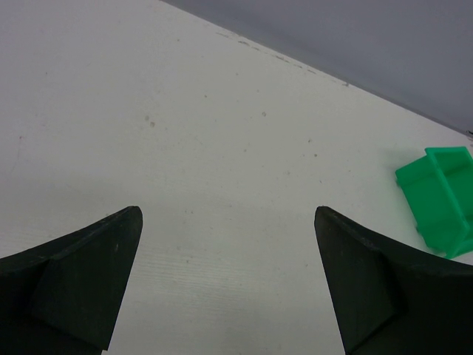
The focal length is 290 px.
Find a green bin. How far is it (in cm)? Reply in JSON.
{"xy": [436, 183], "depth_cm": 48.4}
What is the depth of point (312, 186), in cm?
45.3
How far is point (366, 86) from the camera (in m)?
0.649
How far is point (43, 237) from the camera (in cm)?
28.0
